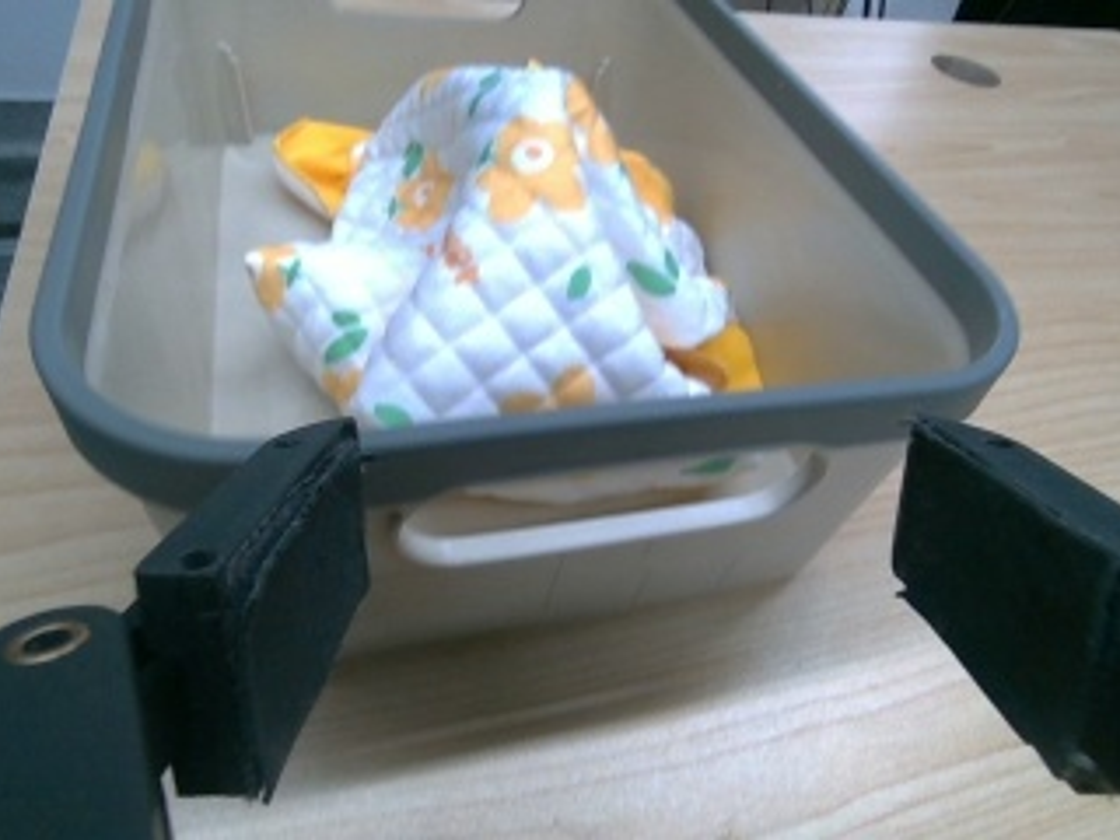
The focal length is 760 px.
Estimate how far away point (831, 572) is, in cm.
22.2
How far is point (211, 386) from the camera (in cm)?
23.2
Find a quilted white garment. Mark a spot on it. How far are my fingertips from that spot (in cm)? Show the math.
Where the fingertips would meet: pixel (618, 470), depth ≈ 11.4 cm
Quilted white garment: pixel (498, 292), depth ≈ 16.4 cm
Forward = object depth - fingertip depth = 16.4 - 11.4 = 5.0 cm
Right of the fingertips ≈ -2.1 cm
Down from the fingertips ≈ -3.5 cm
Straight-line distance = sqrt(forward^2 + right^2 + down^2) = sqrt(5.0^2 + (-2.1)^2 + (-3.5)^2) = 6.5 cm
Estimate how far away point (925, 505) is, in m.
0.093
